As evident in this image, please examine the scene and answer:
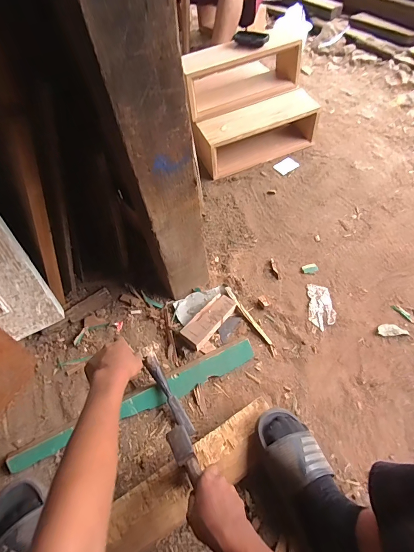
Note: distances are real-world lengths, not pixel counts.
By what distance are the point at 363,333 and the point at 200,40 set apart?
5.471 ft

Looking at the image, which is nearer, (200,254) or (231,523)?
(231,523)

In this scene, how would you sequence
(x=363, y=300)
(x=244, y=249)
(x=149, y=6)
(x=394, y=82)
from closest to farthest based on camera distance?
(x=149, y=6), (x=363, y=300), (x=244, y=249), (x=394, y=82)

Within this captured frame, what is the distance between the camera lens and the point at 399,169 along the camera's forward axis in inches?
43.73

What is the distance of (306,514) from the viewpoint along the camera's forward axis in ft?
1.784

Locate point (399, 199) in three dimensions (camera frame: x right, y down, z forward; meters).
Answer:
(0.610, -0.244, 1.023)

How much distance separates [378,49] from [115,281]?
5.333 ft

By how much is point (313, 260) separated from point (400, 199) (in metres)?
0.382

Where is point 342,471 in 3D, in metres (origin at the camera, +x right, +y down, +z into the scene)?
(0.262, 0.377, 0.623)

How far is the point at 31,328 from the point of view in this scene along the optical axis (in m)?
0.759

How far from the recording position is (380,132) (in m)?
1.232

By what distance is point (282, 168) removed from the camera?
1.148m

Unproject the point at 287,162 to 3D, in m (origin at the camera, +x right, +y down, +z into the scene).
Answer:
(0.288, -0.409, 1.161)

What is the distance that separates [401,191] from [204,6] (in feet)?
5.153

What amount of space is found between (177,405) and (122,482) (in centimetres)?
17.6

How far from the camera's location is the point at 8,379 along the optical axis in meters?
0.718

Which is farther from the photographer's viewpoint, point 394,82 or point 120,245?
point 394,82

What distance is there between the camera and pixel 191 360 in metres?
0.769

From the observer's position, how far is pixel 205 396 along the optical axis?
724 mm

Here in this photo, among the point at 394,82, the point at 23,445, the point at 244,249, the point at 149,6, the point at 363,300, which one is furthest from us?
the point at 394,82

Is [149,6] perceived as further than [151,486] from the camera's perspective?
No

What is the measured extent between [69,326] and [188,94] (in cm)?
79.1

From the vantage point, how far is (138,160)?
502 mm
